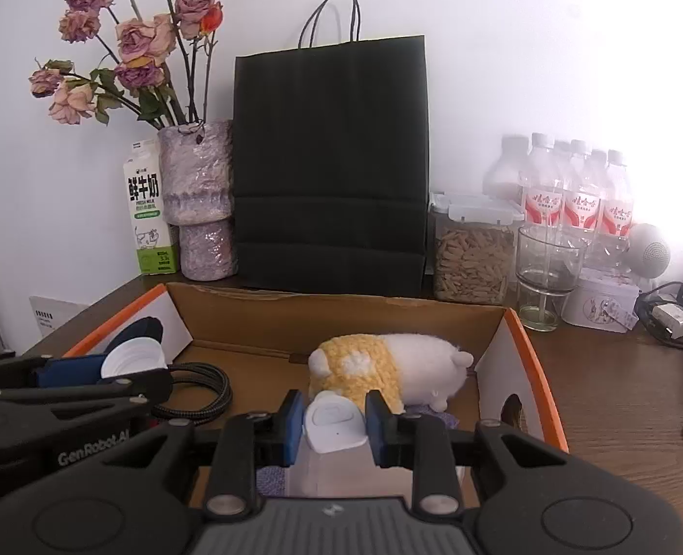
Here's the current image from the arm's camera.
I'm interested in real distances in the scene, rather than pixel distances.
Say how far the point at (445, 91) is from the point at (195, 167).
About 14.5 in
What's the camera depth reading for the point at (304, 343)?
About 13.1 in
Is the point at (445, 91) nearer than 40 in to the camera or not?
Yes
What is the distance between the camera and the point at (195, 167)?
About 18.3 in
